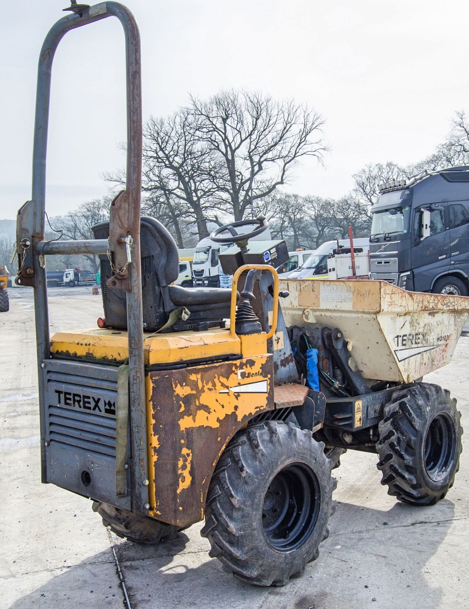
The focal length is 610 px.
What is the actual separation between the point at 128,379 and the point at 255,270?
3.48ft

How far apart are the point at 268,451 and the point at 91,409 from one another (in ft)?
3.10

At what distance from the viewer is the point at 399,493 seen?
4331 mm

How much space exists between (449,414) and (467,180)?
12.8m

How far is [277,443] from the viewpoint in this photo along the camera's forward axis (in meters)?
3.24

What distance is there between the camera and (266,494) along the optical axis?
358 centimetres

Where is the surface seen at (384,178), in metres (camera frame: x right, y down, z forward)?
(12.00, -10.05, 48.06)

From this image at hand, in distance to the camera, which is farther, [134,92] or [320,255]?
[320,255]

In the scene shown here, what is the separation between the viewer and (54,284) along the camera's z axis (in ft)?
205

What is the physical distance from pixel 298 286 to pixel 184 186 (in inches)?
1377

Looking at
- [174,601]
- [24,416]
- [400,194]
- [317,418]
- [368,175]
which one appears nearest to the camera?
[174,601]

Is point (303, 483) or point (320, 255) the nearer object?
point (303, 483)

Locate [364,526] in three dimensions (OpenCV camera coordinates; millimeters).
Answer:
(878, 1503, 4127)

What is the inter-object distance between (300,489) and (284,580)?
1.68 feet

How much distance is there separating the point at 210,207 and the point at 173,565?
1429 inches

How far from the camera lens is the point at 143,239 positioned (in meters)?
3.11

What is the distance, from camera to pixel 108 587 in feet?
11.3

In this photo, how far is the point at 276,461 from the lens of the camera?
320 centimetres

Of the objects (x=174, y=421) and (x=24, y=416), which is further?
(x=24, y=416)

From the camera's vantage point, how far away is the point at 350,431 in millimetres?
4416

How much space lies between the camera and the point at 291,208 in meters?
50.5

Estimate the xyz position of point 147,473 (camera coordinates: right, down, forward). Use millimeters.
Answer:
(-410, 795, 2879)

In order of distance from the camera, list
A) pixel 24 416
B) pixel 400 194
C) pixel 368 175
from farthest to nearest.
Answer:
pixel 368 175
pixel 400 194
pixel 24 416
